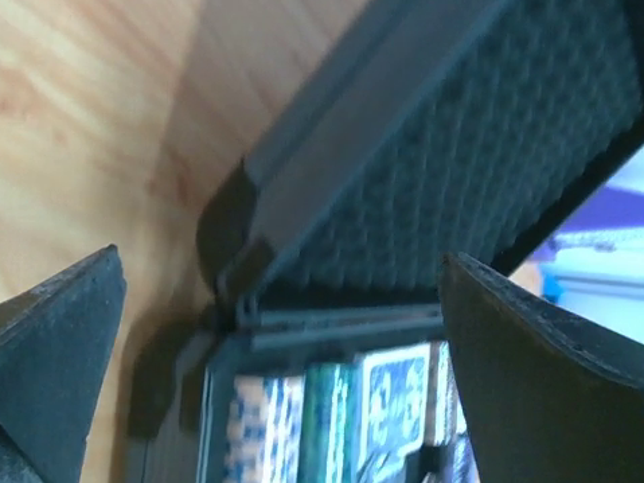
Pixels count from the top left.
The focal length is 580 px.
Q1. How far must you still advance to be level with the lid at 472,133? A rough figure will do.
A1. 12 centimetres

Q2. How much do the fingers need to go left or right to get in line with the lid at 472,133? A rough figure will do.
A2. 9 centimetres to the right

